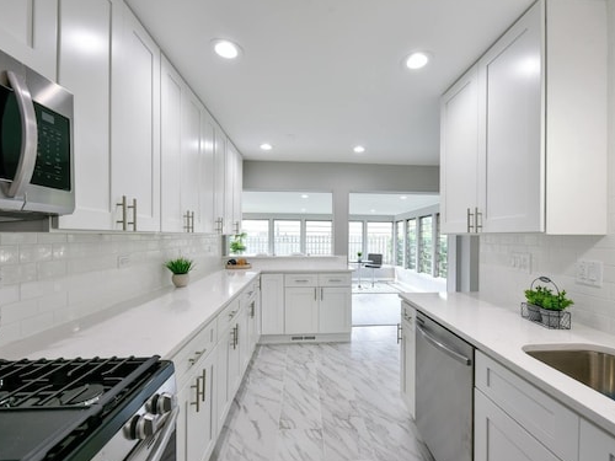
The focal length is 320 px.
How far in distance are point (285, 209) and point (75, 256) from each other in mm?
8462

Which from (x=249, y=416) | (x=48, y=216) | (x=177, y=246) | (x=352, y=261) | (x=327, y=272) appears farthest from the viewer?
(x=352, y=261)

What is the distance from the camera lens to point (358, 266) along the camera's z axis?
1056cm

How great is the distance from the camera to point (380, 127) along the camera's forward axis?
10.4 feet

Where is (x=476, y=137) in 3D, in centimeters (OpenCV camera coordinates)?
(108, -59, 191)

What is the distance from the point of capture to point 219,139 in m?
3.34

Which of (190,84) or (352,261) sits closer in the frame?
(190,84)

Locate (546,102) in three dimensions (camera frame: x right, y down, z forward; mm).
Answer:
(1123, -596, 1382)

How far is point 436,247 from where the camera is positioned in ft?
23.5

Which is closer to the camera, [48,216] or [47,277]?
[48,216]

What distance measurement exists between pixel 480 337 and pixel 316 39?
179 cm

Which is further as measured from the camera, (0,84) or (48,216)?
(48,216)

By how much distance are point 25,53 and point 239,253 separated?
426cm

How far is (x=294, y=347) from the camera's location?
3.87 metres

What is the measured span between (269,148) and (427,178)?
2352 mm

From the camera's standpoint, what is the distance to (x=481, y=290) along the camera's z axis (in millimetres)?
2342

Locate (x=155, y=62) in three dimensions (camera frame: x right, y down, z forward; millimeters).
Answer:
(-842, -954, 1924)

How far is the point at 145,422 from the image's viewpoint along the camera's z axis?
892mm

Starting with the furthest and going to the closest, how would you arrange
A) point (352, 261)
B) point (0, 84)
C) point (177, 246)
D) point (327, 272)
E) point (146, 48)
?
point (352, 261) → point (327, 272) → point (177, 246) → point (146, 48) → point (0, 84)

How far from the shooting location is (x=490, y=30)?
1.63 m

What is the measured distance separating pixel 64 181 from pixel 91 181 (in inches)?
11.1

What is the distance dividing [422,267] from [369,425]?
21.6 feet

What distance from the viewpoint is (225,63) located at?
2.14 meters
